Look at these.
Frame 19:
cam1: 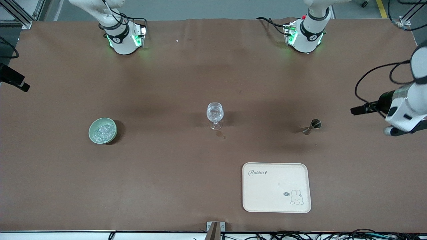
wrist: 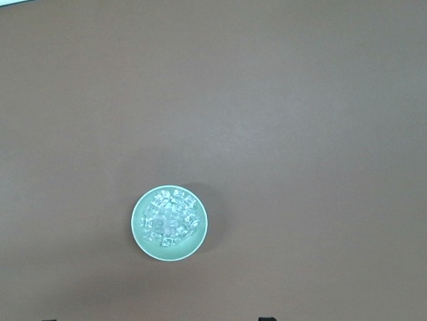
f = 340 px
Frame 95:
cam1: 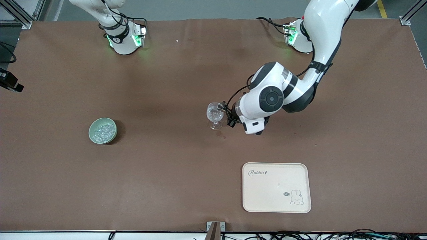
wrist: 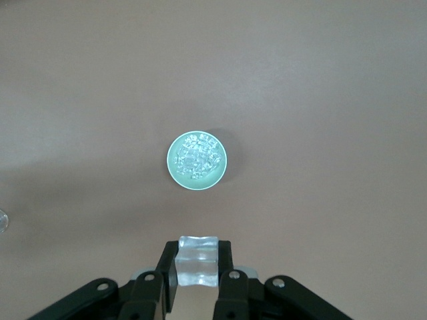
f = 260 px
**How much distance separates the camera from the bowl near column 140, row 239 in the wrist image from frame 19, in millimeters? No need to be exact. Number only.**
625

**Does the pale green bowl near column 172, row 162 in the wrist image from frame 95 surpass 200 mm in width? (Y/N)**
N

